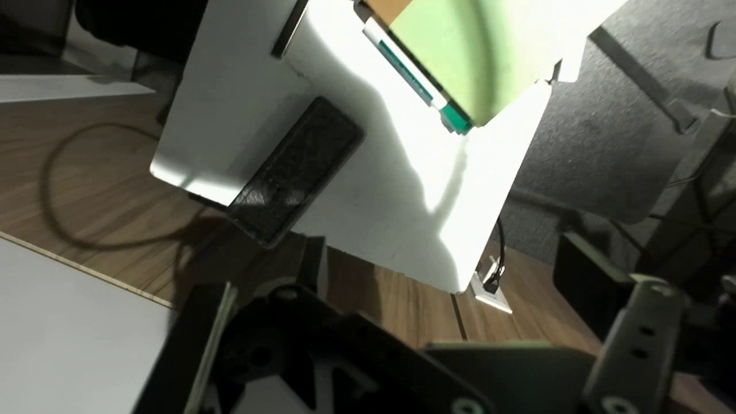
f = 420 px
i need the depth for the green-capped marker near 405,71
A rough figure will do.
34 cm
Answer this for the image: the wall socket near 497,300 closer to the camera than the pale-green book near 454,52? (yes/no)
no
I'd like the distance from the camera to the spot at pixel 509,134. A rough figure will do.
36 cm
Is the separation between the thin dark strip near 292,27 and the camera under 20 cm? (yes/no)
no
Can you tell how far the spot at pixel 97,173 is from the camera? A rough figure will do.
69 cm
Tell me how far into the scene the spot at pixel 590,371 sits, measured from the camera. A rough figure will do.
8 cm
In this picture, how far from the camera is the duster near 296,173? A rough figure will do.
36 cm
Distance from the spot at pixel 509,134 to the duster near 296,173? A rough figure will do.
18 cm
